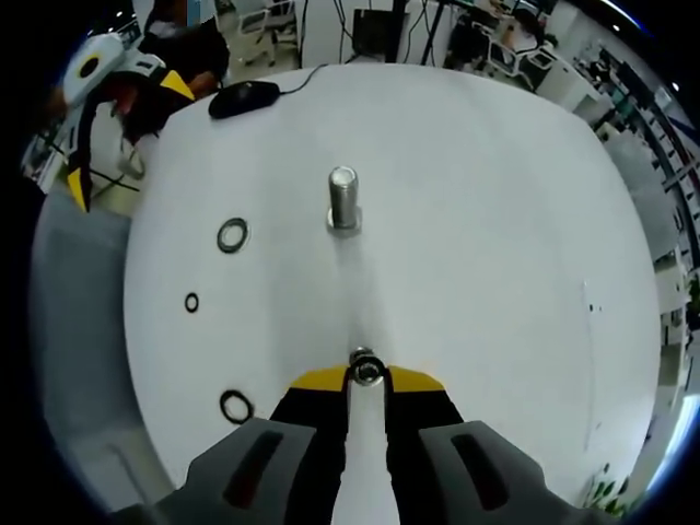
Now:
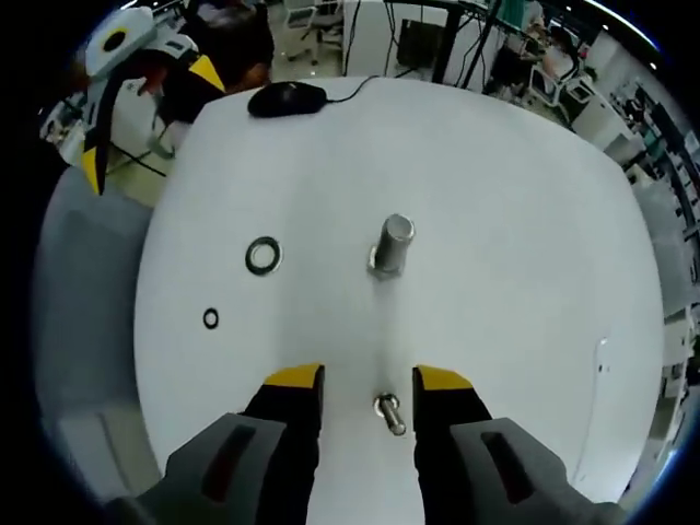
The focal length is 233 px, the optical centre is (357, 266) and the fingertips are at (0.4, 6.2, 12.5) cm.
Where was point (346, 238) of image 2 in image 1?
[305, 209]
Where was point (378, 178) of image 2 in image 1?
[332, 151]
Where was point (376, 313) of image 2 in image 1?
[341, 270]
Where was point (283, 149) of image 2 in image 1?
[244, 141]
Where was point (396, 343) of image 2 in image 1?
[364, 299]
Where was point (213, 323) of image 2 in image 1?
[194, 307]
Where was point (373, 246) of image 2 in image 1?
[329, 208]
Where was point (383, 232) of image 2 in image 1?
[330, 186]
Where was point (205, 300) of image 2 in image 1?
[185, 286]
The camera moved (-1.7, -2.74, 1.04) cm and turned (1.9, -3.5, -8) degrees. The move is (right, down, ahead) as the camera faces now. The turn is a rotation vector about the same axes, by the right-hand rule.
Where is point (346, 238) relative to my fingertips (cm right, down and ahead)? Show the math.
Same point in image 1: (305, 209)
Lens distortion: too large to triangulate
Depth ≈ 19.5 cm
Right of the camera = (x - centre x) * depth / focal length = (346 - 357) * 19.5 / 233 = -0.9 cm
Down from the camera = (y - centre y) * depth / focal length = (238 - 266) * 19.5 / 233 = -2.3 cm
Offset = (right, down, depth) - fingertips = (-0.9, -2.3, 19.5) - (0.4, 6.2, 12.5) = (-1.3, -8.5, 7.0) cm
Between the fingers? no
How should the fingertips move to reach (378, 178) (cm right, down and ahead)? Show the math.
Same point in image 1: (332, 151)
Lens distortion: too large to triangulate
Depth ≈ 21.4 cm
Right of the camera ≈ 2.0 cm
Down from the camera ≈ -8.5 cm
Offset = (right, down, depth) - fingertips = (2.0, -8.5, 21.4) - (0.4, 6.2, 12.5) = (1.6, -14.7, 8.9) cm
Between the fingers? no
